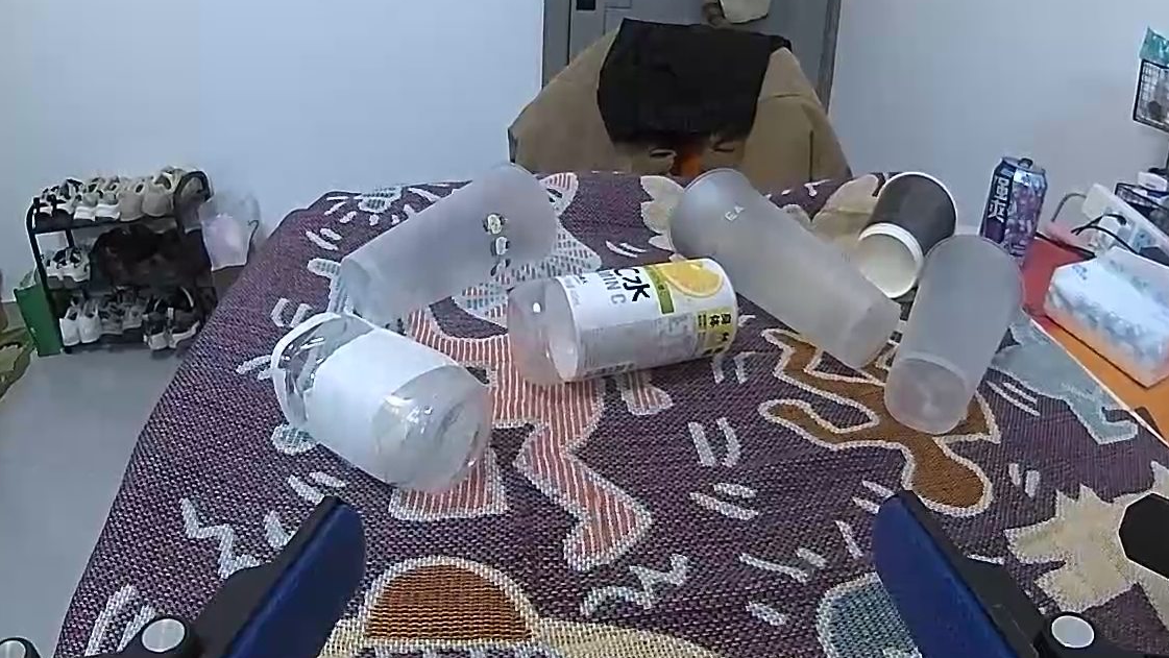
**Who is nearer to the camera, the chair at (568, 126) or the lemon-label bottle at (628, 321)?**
lemon-label bottle

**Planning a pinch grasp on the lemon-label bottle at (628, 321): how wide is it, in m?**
0.060

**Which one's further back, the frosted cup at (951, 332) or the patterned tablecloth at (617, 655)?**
frosted cup

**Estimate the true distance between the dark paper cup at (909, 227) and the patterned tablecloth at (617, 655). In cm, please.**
42.9

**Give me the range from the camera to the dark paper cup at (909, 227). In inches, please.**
19.9

